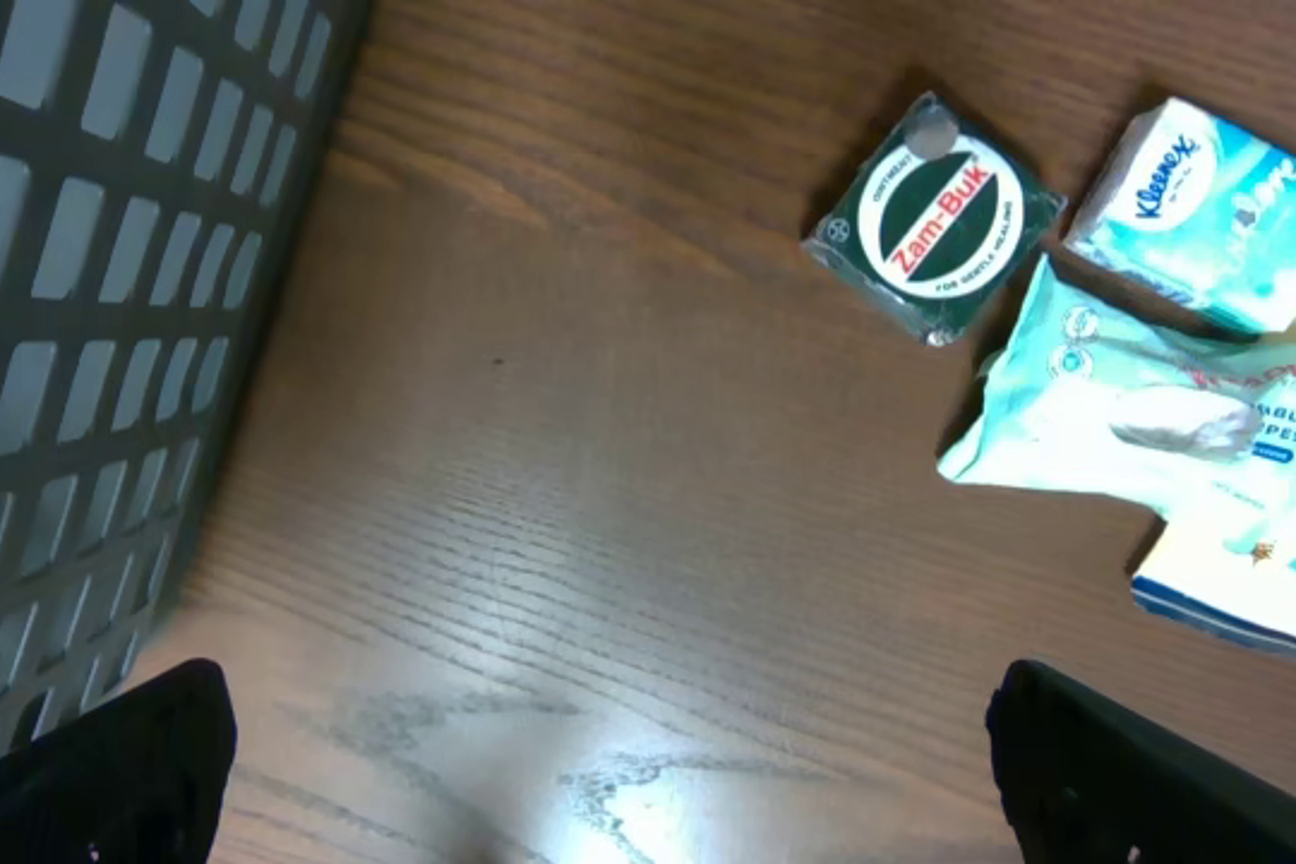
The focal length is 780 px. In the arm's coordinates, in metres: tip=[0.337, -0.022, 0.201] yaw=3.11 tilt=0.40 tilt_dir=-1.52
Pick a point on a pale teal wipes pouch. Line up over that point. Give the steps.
Pale teal wipes pouch: pixel (1170, 421)
Spot straight below the gripper: (619, 486)
Gap right in the image ≈ 0.182 m
Gap up in the image ≈ 0.031 m
Image right, in the arm's axes = (cos(yaw), sin(yaw)) = (cos(3.11), sin(3.11)) = (-1.000, 0.032)
Image up, in the arm's axes = (-sin(yaw), cos(yaw)) = (-0.032, -1.000)
Move = gap right · image right + gap up · image up = 0.182 · (-1.000, 0.032) + 0.031 · (-0.032, -1.000) = (-0.183, -0.025) m
Target = tip + move = (0.337, -0.022) + (-0.183, -0.025) = (0.154, -0.047) m
Distance to move = √((-0.183)² + (-0.025)²) = 0.185 m
Already lined up (within 0.02 m)? 0.185 ≥ 0.02, so no
